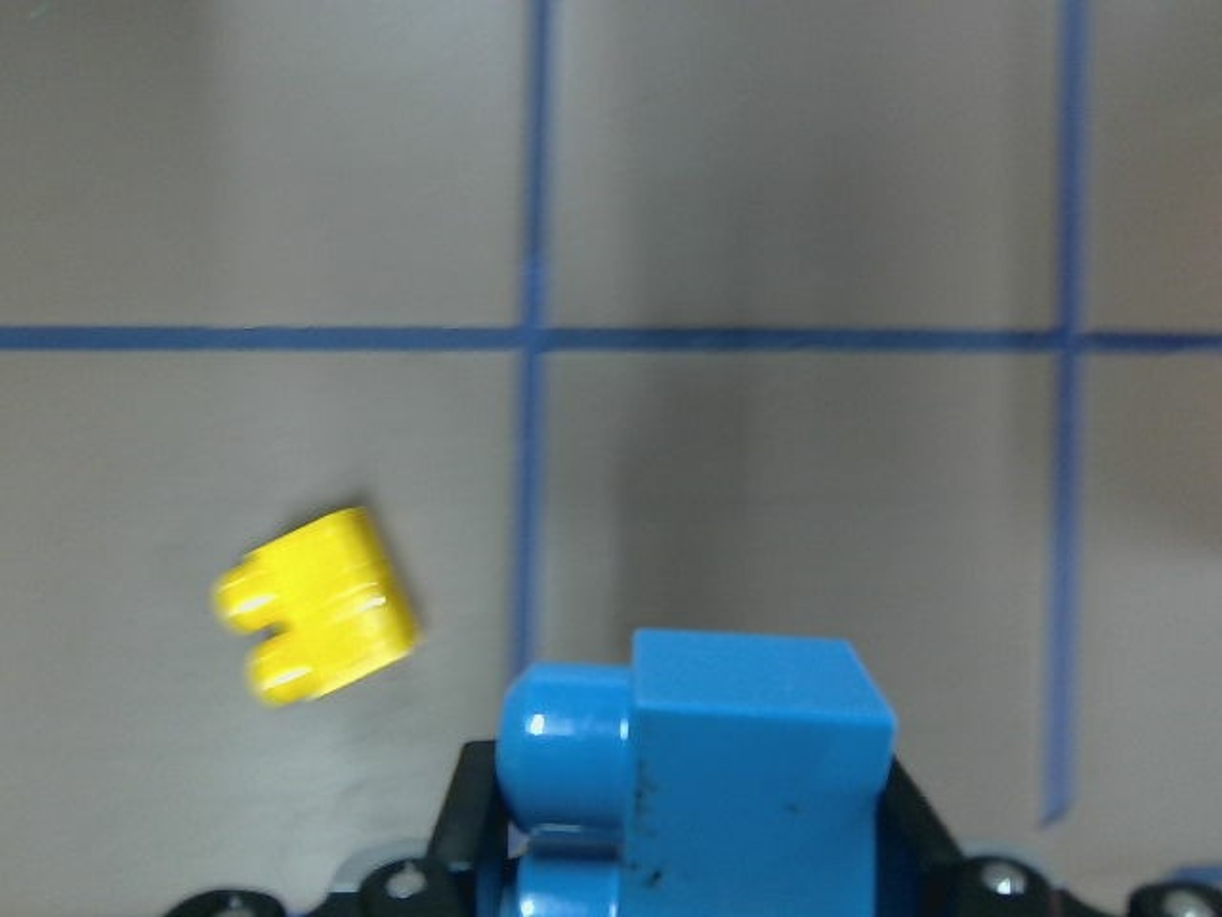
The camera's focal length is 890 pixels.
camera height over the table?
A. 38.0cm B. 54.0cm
A

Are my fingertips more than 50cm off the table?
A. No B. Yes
A

